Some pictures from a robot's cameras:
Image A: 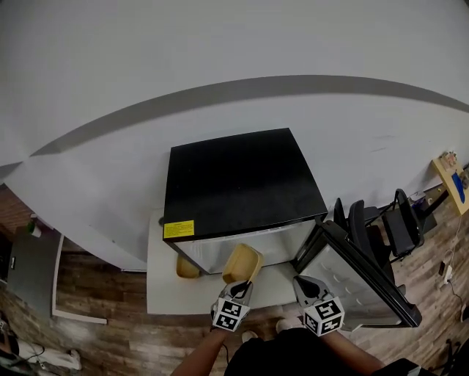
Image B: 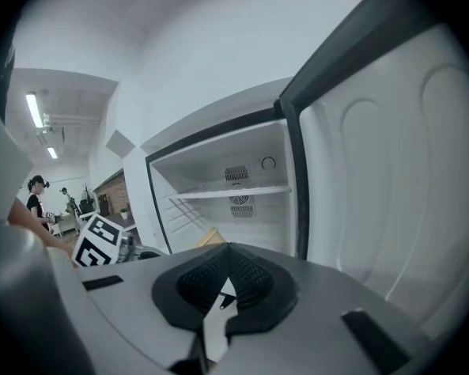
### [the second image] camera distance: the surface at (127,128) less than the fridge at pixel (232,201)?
no

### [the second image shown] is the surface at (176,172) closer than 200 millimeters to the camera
no

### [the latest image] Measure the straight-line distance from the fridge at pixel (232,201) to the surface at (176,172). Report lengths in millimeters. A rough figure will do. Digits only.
233

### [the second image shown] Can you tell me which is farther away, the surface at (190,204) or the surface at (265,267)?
surface at (190,204)

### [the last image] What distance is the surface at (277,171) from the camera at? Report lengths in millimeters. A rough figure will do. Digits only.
375

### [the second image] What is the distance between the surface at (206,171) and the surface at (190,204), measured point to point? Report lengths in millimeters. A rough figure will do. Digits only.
148

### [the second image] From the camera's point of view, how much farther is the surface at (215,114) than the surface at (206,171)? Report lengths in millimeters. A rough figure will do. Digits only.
94

